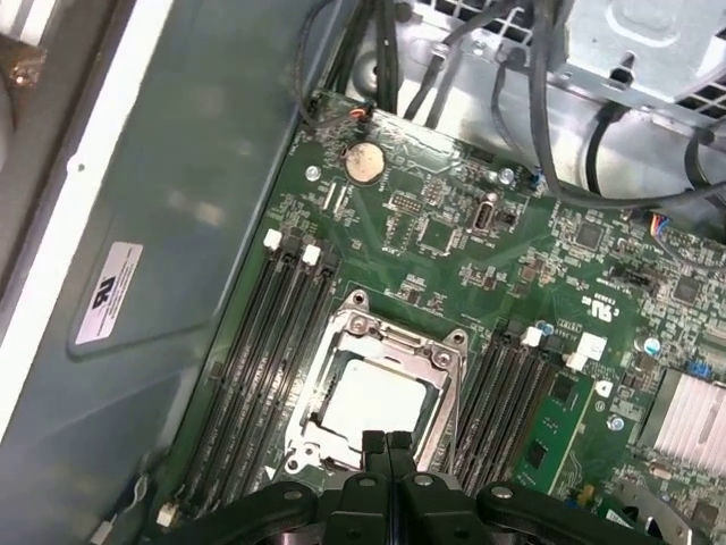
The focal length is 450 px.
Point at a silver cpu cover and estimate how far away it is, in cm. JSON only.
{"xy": [379, 375], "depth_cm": 22.7}
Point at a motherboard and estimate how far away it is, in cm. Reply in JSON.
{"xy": [422, 295], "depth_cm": 23.5}
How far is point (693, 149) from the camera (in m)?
0.221
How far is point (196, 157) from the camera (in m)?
0.146
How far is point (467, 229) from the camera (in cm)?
23.5
